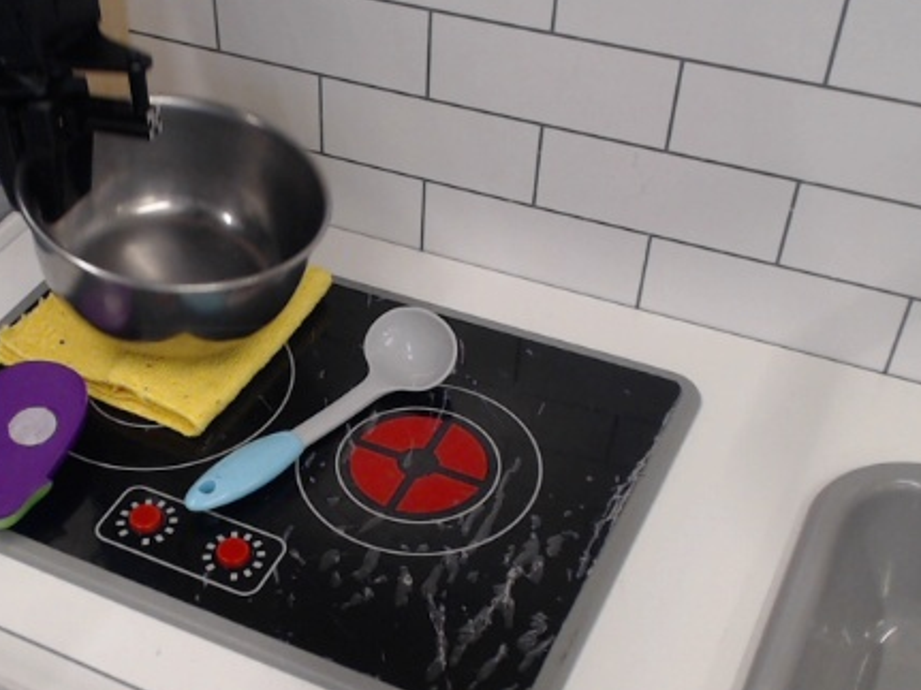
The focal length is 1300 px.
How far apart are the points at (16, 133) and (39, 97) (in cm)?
2.5
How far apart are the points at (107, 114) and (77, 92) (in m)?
0.017
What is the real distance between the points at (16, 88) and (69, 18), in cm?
3.5
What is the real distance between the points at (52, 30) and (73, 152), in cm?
5.1
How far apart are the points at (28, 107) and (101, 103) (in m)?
0.027
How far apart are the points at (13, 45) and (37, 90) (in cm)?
2.5
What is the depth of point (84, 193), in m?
0.525
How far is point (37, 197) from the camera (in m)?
0.524
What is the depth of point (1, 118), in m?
0.491
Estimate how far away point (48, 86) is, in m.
0.485
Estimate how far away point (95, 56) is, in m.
0.472
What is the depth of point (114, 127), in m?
0.486
